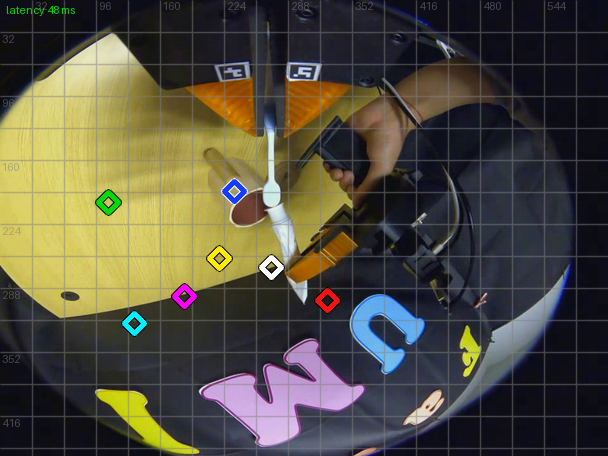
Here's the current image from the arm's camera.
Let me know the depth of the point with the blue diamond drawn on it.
About 9.9 in.
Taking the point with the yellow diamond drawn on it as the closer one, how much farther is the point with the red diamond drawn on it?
About 6.8 in.
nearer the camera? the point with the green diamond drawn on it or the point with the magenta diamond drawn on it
The point with the green diamond drawn on it.
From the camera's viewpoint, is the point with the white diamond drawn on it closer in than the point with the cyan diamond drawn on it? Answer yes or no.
No.
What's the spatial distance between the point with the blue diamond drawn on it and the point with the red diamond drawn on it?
About 22.1 in.
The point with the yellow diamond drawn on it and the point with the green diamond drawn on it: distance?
About 13.3 in.
